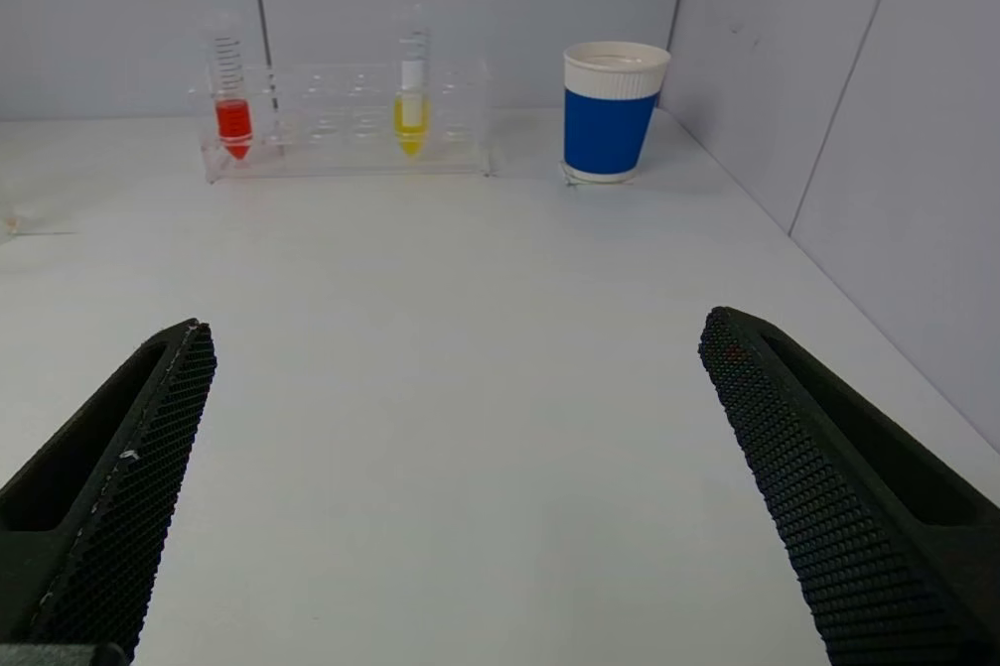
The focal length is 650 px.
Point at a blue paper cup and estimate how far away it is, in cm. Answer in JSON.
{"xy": [617, 70], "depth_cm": 45.4}
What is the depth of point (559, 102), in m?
0.672
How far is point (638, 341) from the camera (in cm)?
35.4
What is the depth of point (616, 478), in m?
0.278
